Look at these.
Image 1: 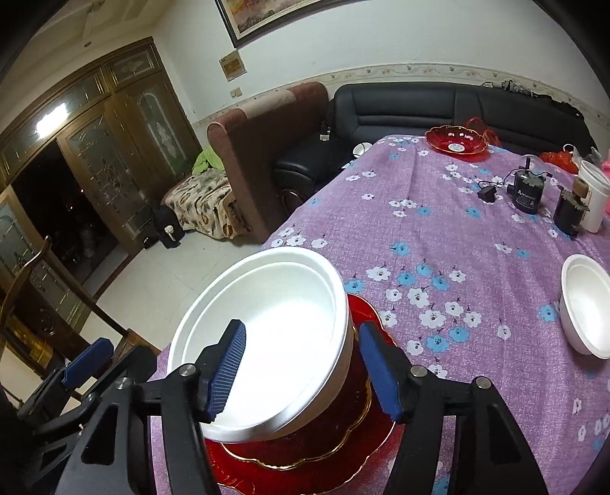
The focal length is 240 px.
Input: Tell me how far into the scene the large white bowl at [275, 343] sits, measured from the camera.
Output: around 18.6 cm
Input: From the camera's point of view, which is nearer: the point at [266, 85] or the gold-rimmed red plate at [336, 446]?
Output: the gold-rimmed red plate at [336, 446]
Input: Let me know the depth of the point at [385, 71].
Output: around 111.7 cm
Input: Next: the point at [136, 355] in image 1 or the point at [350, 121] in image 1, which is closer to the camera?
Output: the point at [136, 355] in image 1
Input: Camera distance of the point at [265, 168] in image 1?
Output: around 128.9 cm
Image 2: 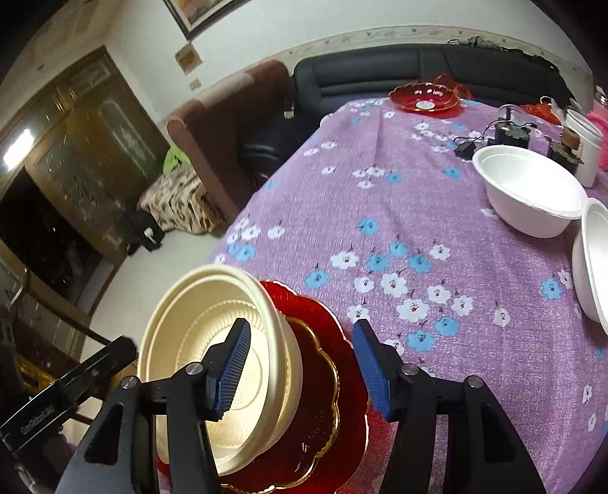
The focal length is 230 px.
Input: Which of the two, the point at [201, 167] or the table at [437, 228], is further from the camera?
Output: the point at [201, 167]
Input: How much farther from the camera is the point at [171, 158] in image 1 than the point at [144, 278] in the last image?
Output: 67.5 cm
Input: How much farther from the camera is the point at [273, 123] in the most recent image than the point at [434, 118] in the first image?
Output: 25.2 cm
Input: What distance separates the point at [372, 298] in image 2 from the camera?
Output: around 19.8 cm
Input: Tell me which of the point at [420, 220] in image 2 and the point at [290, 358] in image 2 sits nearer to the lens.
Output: the point at [290, 358] in image 2
